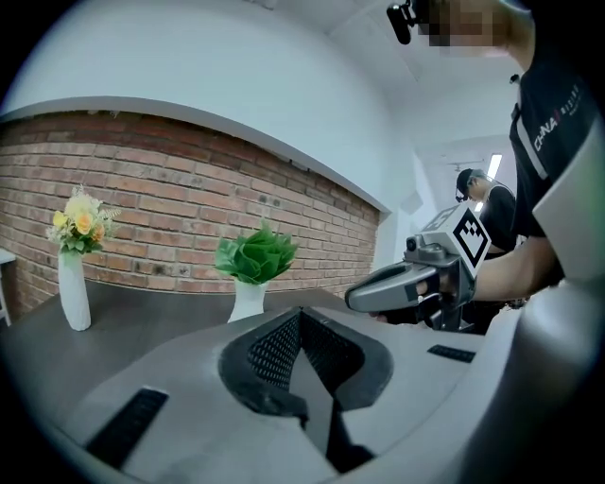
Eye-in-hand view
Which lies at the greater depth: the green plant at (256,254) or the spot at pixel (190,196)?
spot at pixel (190,196)
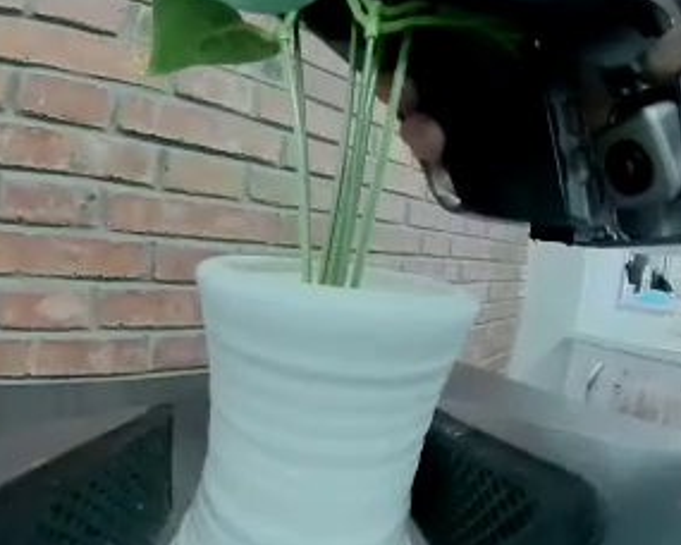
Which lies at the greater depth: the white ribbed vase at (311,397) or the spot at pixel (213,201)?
spot at pixel (213,201)
